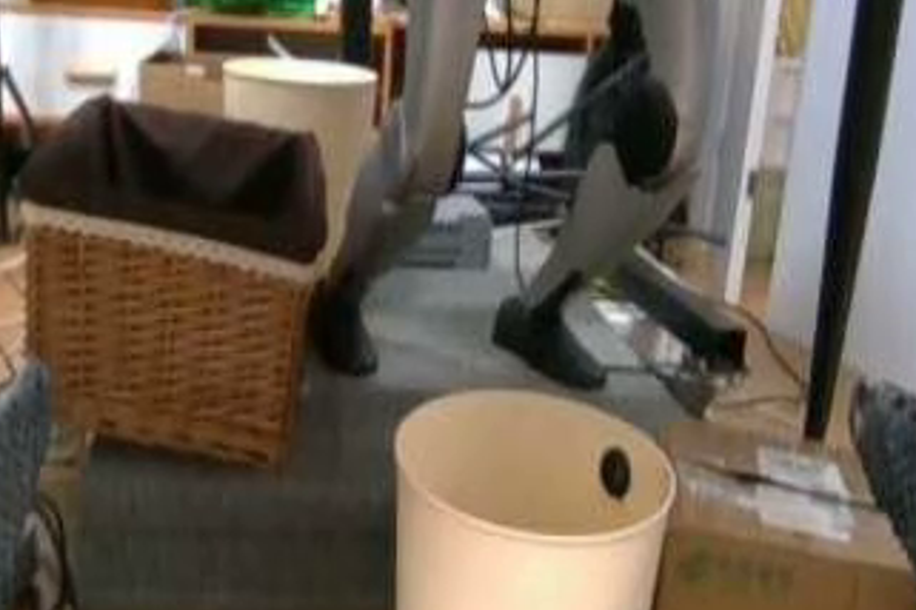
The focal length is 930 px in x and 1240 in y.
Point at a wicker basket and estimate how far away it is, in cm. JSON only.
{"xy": [166, 332], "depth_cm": 98.4}
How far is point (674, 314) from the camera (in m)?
1.539
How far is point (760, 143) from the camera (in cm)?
203.5
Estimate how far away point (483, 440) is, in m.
0.838
